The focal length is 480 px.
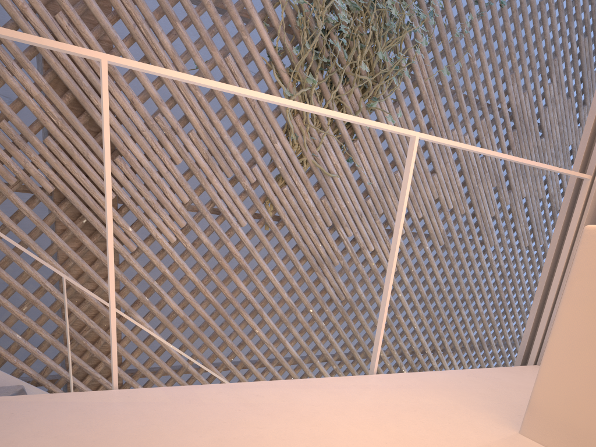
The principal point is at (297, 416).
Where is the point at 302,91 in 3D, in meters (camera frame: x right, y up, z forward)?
(0.02, 1.44, 2.12)

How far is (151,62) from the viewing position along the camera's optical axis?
1830 mm

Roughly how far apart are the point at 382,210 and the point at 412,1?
90cm

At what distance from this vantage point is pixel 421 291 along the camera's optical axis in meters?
3.13

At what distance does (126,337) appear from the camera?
222 cm

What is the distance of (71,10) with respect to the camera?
1.64 metres

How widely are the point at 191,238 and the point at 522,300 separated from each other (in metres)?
2.69

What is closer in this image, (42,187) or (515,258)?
(42,187)

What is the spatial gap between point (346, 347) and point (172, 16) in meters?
1.79

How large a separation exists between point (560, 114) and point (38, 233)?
337 centimetres

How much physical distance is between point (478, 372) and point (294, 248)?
1.61m

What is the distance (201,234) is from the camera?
2171 mm

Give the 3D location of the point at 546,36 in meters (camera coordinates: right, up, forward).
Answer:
(1.51, 2.31, 2.91)

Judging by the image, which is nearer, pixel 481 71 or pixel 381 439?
pixel 381 439

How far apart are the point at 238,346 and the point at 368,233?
38.6 inches

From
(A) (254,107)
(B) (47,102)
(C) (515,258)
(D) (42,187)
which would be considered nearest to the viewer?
(B) (47,102)

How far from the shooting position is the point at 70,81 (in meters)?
1.70

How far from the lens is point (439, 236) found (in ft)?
9.93

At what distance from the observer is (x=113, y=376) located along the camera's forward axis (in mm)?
828

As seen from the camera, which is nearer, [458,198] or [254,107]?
[254,107]

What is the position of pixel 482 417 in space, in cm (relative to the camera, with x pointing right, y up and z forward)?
(35, 0, 91)

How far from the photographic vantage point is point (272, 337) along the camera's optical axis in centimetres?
422

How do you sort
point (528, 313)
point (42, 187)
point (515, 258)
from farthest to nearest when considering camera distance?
1. point (528, 313)
2. point (515, 258)
3. point (42, 187)
